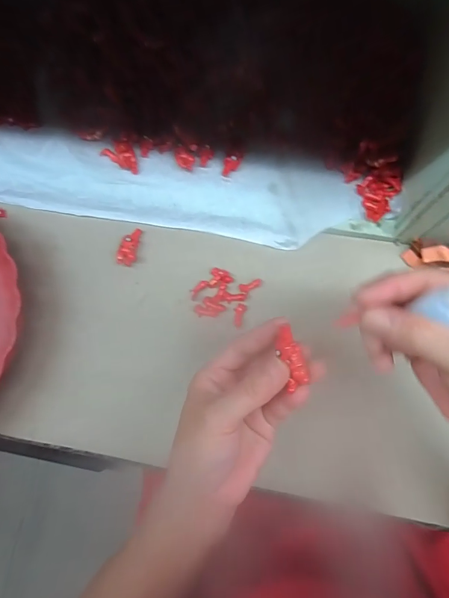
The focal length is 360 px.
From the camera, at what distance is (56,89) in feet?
1.203

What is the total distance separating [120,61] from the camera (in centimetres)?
35.8

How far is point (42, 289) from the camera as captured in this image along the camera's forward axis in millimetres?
353

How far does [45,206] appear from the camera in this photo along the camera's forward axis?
36.5 cm

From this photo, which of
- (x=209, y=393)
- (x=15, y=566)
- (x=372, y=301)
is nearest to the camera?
(x=372, y=301)

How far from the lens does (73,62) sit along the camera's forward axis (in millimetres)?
360

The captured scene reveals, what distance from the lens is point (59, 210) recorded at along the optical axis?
0.363m

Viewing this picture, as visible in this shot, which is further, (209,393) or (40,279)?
(40,279)

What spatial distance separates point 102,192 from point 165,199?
2.53 inches

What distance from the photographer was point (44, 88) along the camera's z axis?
1.215ft

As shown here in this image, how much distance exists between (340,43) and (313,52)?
33 millimetres

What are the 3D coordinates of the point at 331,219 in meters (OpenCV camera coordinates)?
(0.104, -0.077, 0.347)

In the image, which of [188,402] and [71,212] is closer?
[188,402]

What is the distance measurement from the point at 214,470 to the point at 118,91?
354 mm

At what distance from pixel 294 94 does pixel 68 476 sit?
1.237 m

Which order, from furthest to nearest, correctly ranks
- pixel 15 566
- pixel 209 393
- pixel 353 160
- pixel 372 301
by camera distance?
pixel 15 566 > pixel 353 160 > pixel 209 393 > pixel 372 301

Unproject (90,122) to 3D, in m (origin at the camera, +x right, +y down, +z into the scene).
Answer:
(-0.134, -0.177, 0.359)

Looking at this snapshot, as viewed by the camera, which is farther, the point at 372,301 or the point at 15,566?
the point at 15,566

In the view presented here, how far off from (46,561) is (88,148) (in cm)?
123.6

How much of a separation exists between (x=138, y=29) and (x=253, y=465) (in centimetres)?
41.4

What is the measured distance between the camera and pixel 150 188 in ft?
1.182

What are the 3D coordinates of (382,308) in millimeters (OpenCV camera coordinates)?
(90, 6, 202)

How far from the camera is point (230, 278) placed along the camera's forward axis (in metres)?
0.350
